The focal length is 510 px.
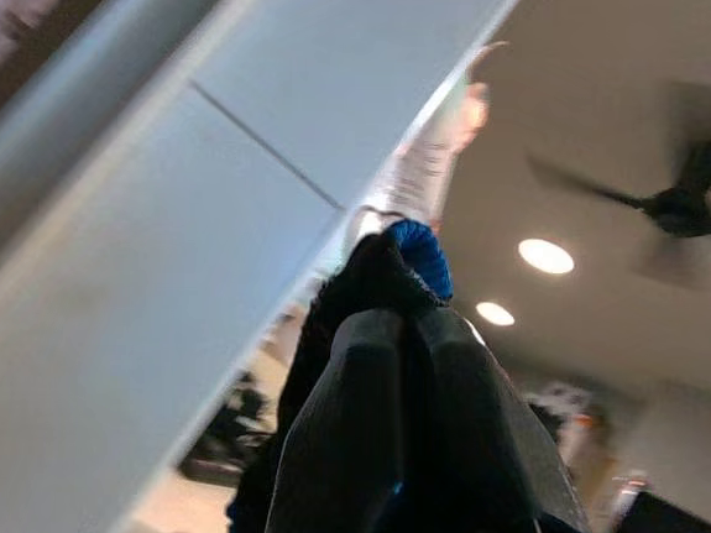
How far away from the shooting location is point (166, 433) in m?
0.305

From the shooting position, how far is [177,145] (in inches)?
11.54

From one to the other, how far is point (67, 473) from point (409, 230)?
274mm

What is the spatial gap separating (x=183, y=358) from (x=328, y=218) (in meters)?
0.127

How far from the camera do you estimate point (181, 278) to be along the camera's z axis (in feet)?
0.991

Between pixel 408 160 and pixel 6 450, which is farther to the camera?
pixel 408 160

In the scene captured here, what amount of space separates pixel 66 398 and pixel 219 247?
121 millimetres

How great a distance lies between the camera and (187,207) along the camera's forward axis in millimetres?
300

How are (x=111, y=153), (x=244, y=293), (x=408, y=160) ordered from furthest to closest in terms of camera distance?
1. (x=408, y=160)
2. (x=244, y=293)
3. (x=111, y=153)

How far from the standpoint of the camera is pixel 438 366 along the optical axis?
0.227 feet

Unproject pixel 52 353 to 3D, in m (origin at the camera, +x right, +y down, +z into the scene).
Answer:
(-0.169, 0.048, 0.277)

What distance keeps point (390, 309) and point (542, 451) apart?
0.127 feet

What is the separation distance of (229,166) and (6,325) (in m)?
0.149

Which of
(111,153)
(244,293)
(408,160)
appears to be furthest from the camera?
(408,160)

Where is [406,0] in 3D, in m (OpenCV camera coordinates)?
(0.035, -0.180, 0.341)

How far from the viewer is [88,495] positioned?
0.289 meters

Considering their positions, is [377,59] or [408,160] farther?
[408,160]

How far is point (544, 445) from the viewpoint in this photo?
65 millimetres

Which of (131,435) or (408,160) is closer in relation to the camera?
(131,435)

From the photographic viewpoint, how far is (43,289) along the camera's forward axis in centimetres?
27.3

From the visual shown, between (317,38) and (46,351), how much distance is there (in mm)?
246

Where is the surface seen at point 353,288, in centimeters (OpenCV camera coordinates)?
(0.0, 0.5, 10.8)

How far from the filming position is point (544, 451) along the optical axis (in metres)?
0.064
